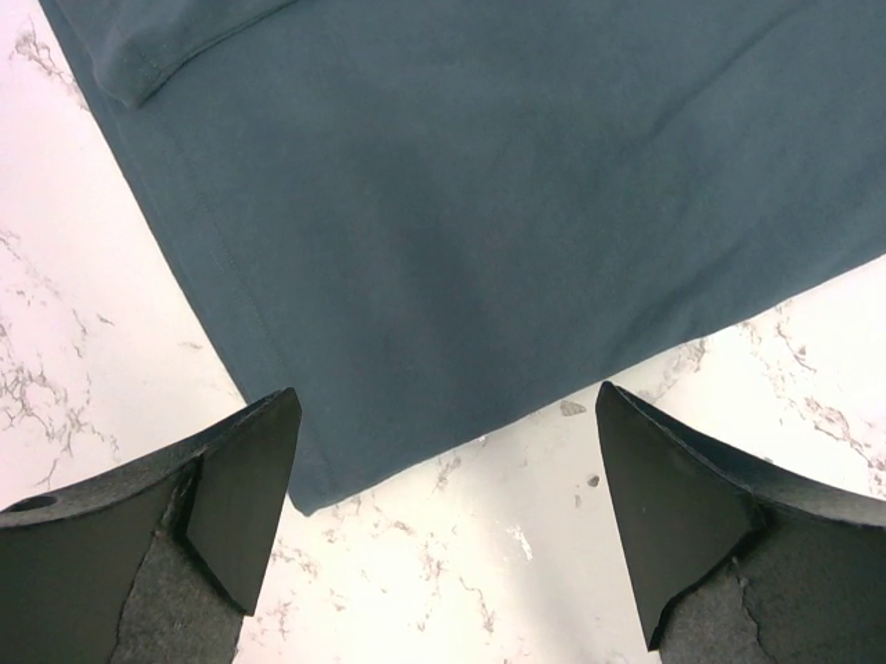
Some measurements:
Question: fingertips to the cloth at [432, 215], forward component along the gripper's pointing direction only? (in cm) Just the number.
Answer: 10.6

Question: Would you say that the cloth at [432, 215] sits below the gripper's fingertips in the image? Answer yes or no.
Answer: No

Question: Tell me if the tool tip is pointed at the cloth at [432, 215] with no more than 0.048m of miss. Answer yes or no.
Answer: Yes

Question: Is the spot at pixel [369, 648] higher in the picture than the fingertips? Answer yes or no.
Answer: No

